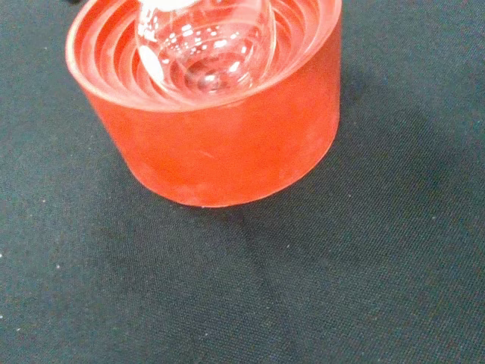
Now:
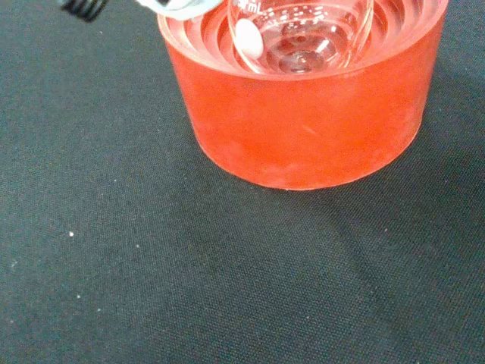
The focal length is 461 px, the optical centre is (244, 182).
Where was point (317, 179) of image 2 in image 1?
[229, 197]
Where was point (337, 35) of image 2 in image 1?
[243, 57]
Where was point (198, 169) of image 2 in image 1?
[123, 187]
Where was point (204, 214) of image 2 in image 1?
[124, 233]
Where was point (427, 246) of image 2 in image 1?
[324, 261]
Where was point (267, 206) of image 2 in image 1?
[182, 224]
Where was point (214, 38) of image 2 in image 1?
[128, 62]
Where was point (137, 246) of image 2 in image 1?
[58, 266]
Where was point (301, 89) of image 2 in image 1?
[188, 119]
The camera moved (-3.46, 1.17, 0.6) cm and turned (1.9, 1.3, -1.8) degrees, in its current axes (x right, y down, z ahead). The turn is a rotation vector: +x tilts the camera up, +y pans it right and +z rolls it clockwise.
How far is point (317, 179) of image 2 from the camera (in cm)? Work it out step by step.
In image 1: (229, 197)
Lens distortion: small
Without the rotation = (229, 197) rotated by (-1.9, -1.3, 1.8) degrees = (218, 212)
Disparity in x = 218 - 317 = -99 px
Pixels from centre = 218 - 244 = -26 px
Depth = (focal length × move right - pixels from centre × move ahead) / disparity = (461 × (-3.46) - (-26) × 0.6) / (-99) = (-1595.06 - (-15.6)) / (-99) = -1579.46 / (-99) = 16.0 cm
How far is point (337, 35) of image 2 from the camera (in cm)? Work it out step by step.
In image 1: (243, 57)
Lens distortion: small
Without the rotation = (243, 57) rotated by (-1.9, -1.3, 1.8) degrees = (236, 73)
Disparity in x = 236 - 337 = -101 px
Pixels from centre = 236 - 244 = -8 px
Depth = (focal length × move right - pixels from centre × move ahead) / disparity = (461 × (-3.46) - (-8) × 0.6) / (-101) = (-1595.06 - (-4.8)) / (-101) = -1590.26 / (-101) = 15.7 cm
